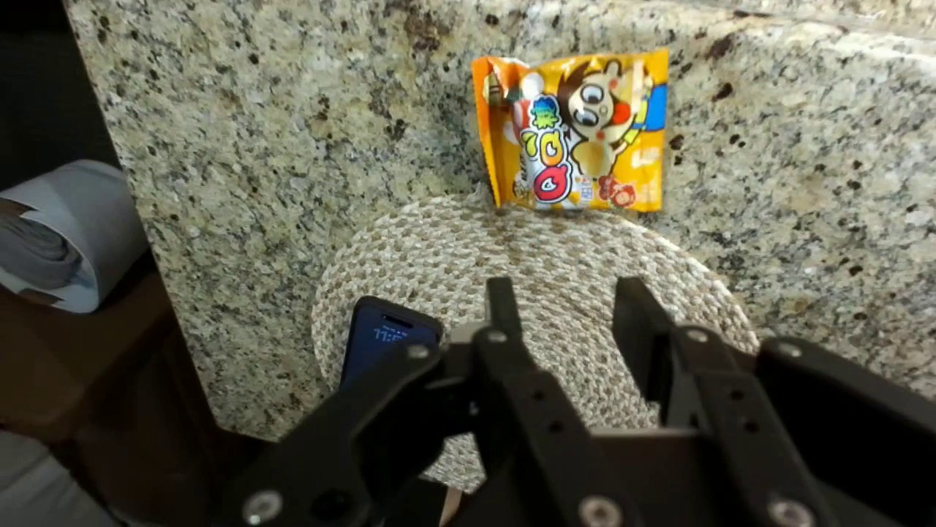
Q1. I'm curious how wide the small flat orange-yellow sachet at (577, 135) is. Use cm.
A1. 10.5cm

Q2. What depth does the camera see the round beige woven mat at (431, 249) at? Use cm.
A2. 40.2cm

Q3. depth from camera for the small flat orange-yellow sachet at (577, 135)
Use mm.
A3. 306mm

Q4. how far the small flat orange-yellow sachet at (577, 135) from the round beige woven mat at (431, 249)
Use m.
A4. 0.146m

